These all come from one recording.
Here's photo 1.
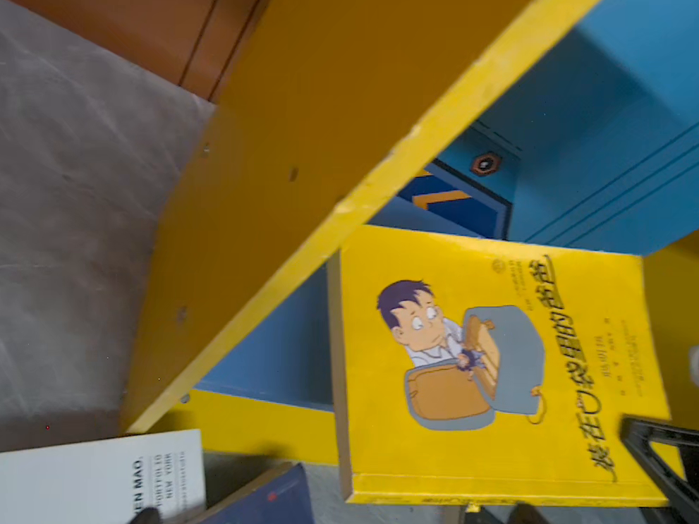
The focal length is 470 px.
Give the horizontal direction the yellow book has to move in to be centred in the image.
left
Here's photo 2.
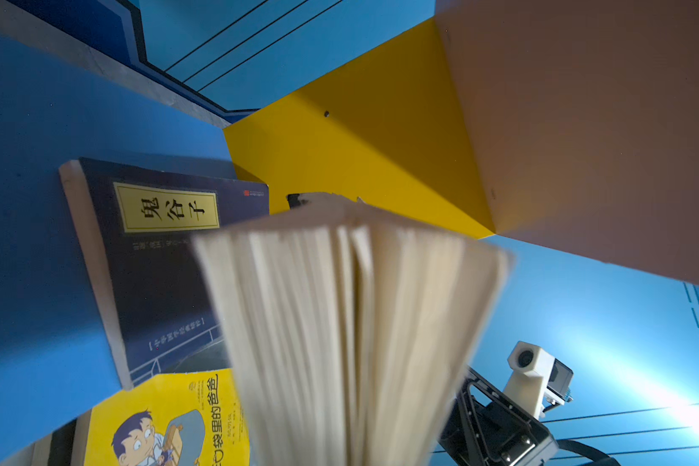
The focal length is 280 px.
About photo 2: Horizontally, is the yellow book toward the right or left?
left
